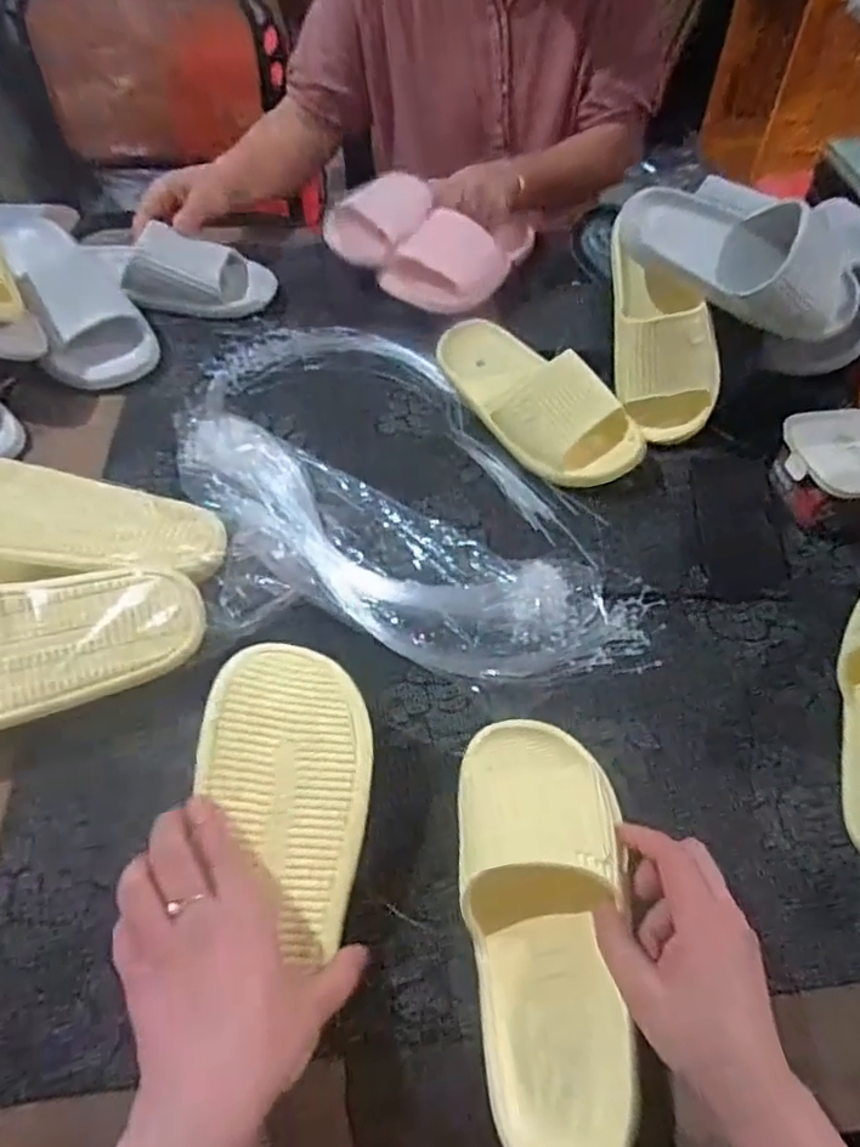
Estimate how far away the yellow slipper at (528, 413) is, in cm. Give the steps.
Edges: (464, 320), (614, 482)
Actual size across the view ≈ 21.8 cm
Size in the image = √((614 − 464)² + (482 − 320)²) = 221 px
Focal length ≈ 710 px
Distance = focal length × actual size ÷ size in the image = 710 × 21.8 ÷ 221 = 70.0 cm
